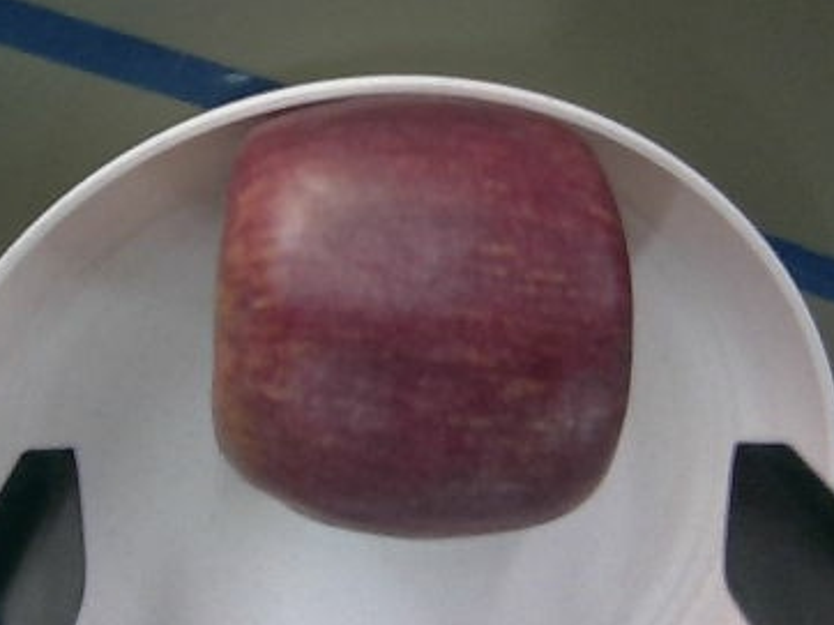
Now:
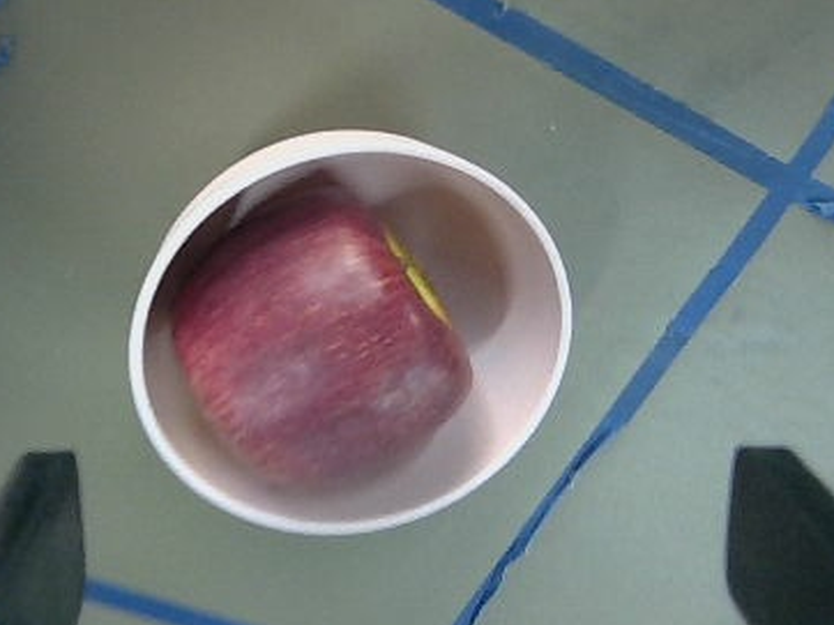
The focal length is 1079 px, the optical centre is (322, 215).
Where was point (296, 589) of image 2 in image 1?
out of view
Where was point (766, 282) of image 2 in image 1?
out of view
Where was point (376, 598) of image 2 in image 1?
out of view
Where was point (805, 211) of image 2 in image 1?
out of view
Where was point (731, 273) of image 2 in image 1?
out of view
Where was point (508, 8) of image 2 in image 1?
out of view
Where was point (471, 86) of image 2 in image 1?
out of view
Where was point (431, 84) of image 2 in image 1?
out of view
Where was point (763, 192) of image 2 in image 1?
out of view
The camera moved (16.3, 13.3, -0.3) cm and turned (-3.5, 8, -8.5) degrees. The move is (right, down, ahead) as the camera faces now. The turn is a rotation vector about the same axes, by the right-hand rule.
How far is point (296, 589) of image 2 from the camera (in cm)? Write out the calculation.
Same point in image 1: out of view, so can't triangulate
Depth by eye ≈ 38.4 cm
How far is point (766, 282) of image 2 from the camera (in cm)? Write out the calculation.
Same point in image 1: out of view, so can't triangulate
Depth by eye ≈ 36.3 cm
